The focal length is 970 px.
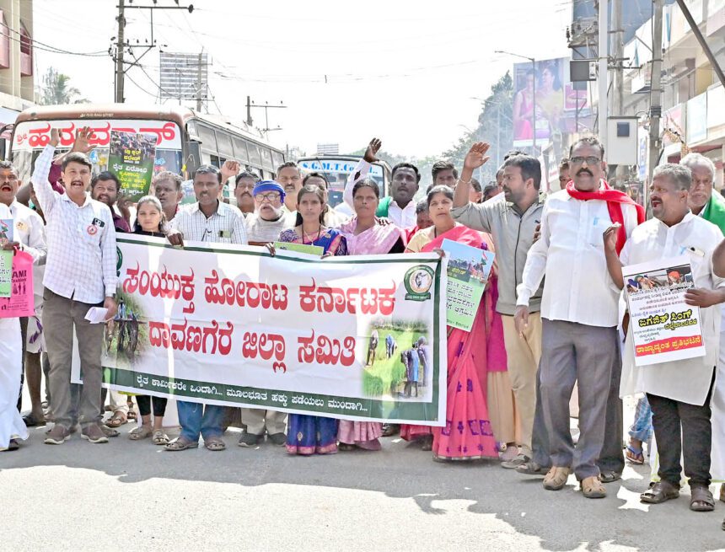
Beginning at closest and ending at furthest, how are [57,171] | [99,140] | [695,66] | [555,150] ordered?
[57,171] → [99,140] → [695,66] → [555,150]

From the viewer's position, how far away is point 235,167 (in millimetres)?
8914

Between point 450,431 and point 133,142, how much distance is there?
15.5 feet

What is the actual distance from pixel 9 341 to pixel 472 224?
342 centimetres

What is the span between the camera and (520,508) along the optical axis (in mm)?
5402

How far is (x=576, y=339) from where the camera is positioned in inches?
230

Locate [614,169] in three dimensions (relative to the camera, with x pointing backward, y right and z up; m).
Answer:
(-23.02, 5.97, 2.52)

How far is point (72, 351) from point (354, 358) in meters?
2.24

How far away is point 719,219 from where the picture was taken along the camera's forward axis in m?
5.91

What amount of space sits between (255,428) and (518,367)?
2.01m

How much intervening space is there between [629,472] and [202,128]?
1124 cm

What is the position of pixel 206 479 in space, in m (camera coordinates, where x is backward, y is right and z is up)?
(-5.97, -0.96, -1.25)

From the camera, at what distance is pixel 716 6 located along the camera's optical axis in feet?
86.5

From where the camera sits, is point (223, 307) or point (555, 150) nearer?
point (223, 307)

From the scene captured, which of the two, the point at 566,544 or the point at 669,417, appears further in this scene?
the point at 669,417

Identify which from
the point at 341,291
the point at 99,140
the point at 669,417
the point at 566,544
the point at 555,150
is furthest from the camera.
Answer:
the point at 555,150

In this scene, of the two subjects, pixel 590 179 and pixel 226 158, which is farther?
pixel 226 158

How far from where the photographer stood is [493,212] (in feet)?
21.6

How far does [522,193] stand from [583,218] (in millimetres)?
693

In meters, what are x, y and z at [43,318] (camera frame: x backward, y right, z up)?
(-7.18, -2.36, -0.31)

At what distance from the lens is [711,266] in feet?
17.7

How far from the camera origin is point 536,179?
21.1ft

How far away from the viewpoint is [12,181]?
736 cm
